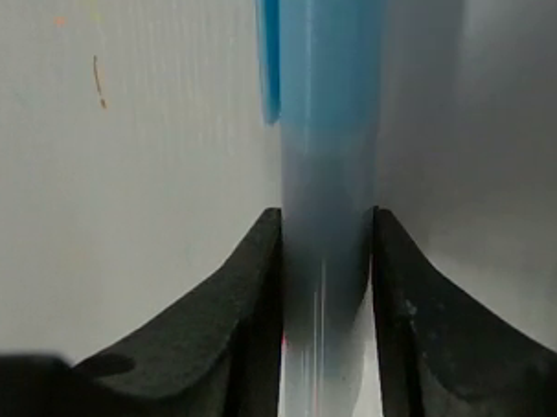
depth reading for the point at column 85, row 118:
7.0 in
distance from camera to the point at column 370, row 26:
4.2 in
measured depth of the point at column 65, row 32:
6.6 in
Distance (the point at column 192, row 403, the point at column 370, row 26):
2.5 in
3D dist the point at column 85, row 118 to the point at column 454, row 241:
3.7 in
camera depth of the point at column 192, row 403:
2.6 in
